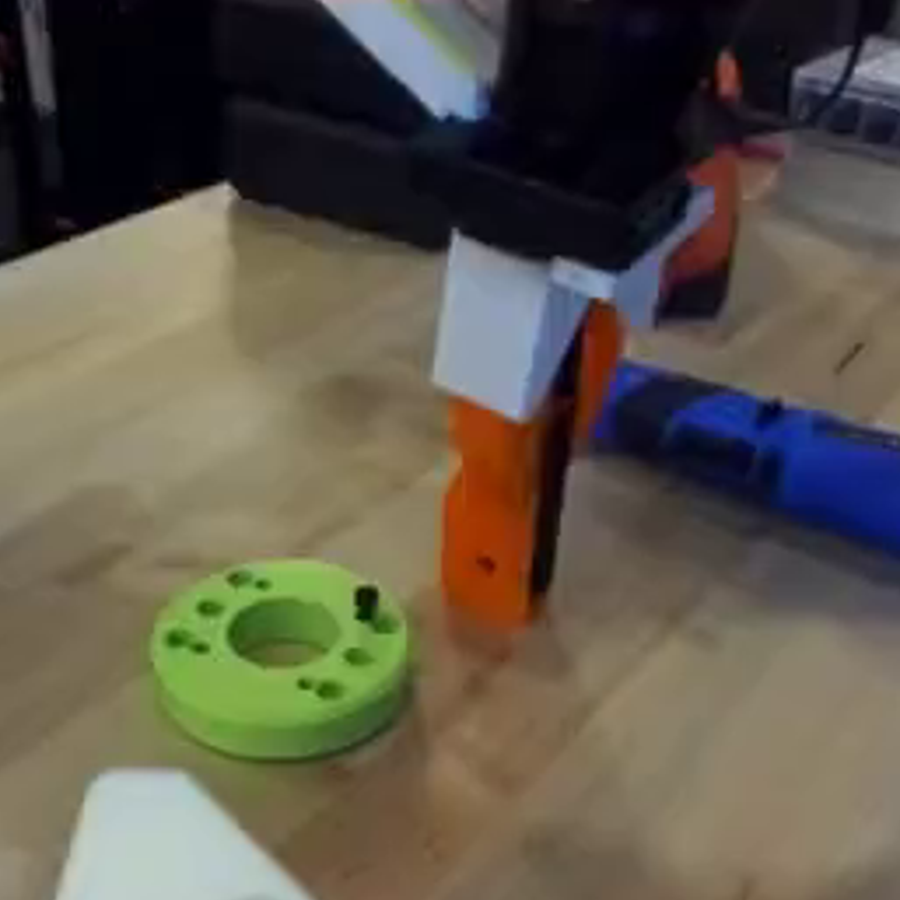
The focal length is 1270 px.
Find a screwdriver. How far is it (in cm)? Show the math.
Location: (859, 481)
Endpoints: (838, 535), (874, 428)
Size in the image = √((874 - 838)² + (535 - 428)²) = 113 px
Physical size ≈ 4.4 cm
Depth = focal length × physical size / size in the image = 1270 × 4.4 / 113 = 49.5 cm
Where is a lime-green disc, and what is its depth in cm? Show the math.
Location: (281, 639)
Endpoints: (152, 660), (407, 660)
Size in the image = 407 - 152 = 255 px
Physical size ≈ 8.4 cm
Depth = focal length × physical size / size in the image = 1270 × 8.4 / 255 = 41.8 cm
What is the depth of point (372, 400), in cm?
60.6
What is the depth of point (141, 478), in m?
0.543
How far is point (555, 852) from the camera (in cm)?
38.3
